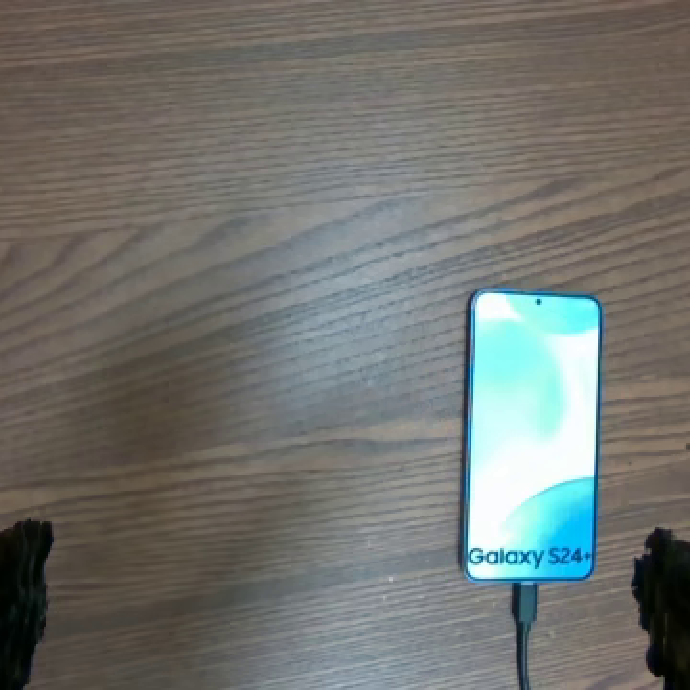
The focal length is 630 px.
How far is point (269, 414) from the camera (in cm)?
32.7
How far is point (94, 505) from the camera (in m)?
0.314
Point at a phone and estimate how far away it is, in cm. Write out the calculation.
Pixel: (533, 328)
Edge pixels: (528, 580), (536, 293)
Apparent span = sqrt((536 - 528)^2 + (580 - 293)^2) = 287 px
True span: about 15.6 cm
Depth = focal length * true span / apparent span = 630 * 15.6 / 287 = 34.2 cm
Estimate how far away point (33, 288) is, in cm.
31.3
